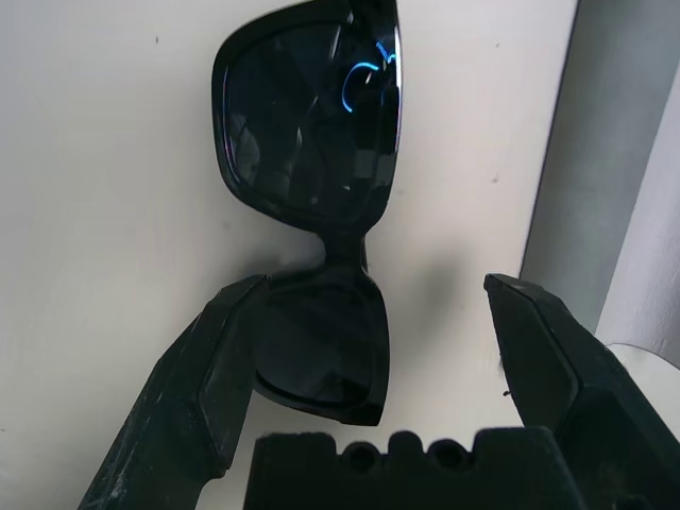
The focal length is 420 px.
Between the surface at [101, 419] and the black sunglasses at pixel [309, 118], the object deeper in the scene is the surface at [101, 419].
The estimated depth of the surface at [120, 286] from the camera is 13 cm.
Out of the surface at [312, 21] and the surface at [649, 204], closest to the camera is the surface at [312, 21].
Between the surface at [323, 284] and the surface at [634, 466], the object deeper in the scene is the surface at [323, 284].
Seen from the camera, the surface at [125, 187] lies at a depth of 12 cm.
